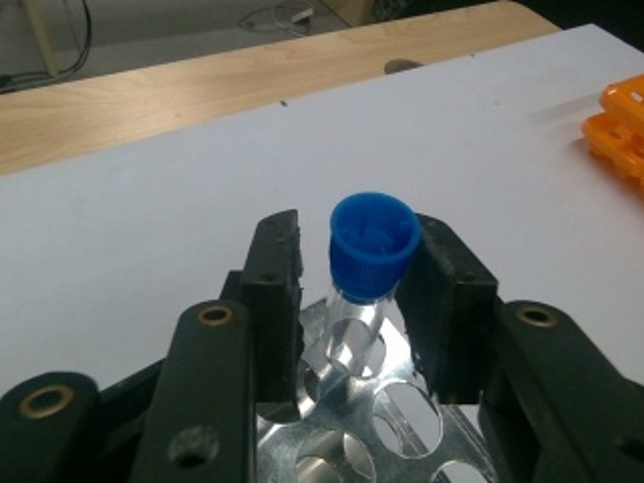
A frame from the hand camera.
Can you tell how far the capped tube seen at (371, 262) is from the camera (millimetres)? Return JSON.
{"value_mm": 69}
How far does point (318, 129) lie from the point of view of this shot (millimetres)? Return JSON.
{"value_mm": 295}
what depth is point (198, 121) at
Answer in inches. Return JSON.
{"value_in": 12.1}
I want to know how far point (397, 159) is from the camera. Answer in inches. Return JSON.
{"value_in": 11.4}
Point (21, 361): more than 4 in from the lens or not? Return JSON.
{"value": true}
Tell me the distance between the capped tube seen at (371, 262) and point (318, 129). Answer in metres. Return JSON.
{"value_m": 0.239}
